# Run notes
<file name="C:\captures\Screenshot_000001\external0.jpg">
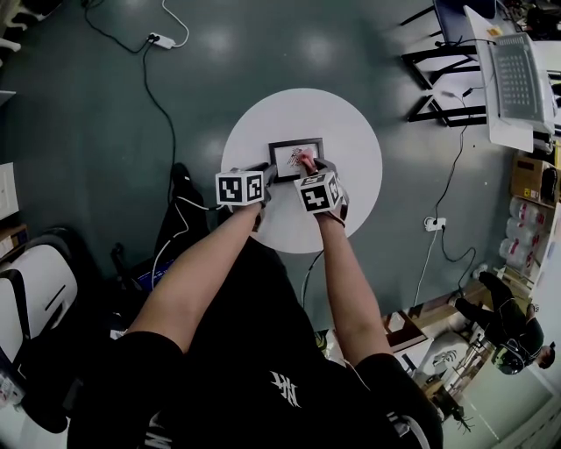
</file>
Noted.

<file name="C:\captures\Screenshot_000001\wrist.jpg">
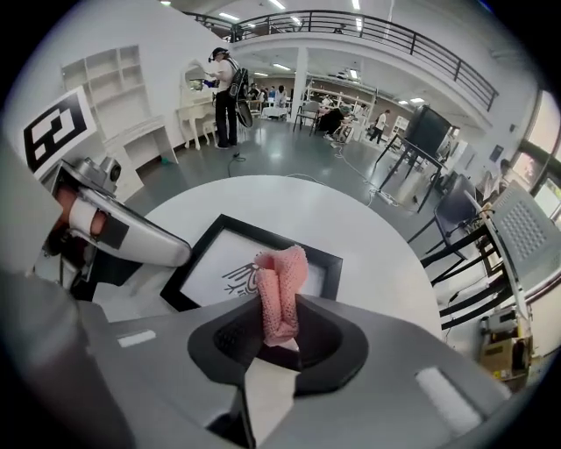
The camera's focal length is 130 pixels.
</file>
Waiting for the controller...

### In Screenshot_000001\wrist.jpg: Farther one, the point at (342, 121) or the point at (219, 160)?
the point at (342, 121)

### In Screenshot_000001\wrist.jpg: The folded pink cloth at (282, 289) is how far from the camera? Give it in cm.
8 centimeters

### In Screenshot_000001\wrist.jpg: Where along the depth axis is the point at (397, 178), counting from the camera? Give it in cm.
189 centimeters

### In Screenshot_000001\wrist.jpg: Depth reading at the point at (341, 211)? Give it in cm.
20 centimeters

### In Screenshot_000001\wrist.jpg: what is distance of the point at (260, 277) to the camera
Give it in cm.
8 centimeters

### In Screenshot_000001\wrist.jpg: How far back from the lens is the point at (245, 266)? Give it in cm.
13 centimeters

